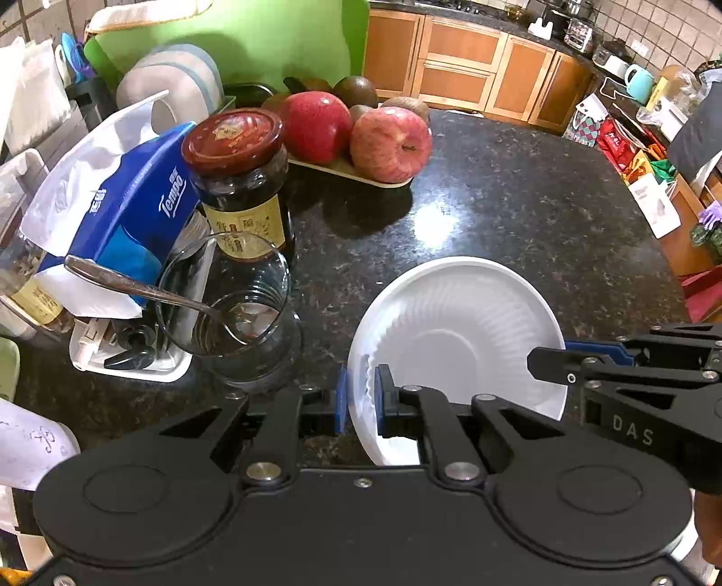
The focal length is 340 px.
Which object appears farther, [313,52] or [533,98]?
[533,98]

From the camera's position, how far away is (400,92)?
7.020 feet

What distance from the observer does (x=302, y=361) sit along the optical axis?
0.239 metres

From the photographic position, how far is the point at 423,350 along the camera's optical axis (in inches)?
7.30

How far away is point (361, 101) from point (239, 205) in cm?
25.2

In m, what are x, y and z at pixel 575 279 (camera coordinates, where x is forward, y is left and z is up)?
(0.303, -0.220, 0.015)

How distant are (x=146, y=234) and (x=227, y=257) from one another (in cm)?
6.4

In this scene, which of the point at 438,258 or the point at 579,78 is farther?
the point at 579,78

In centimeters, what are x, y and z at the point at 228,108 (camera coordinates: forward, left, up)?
(32.2, 15.8, 21.3)

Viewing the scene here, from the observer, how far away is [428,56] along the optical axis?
1.858m

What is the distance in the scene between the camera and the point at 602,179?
416mm

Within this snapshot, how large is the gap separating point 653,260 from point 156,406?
588 mm

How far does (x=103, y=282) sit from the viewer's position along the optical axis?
0.429 ft

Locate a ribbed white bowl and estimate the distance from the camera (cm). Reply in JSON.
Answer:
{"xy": [456, 325], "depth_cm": 18.7}

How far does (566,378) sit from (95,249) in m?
0.259

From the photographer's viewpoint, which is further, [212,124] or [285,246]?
[285,246]

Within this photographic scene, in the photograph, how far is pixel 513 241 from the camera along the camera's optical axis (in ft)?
1.046

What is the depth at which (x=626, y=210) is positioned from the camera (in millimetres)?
386
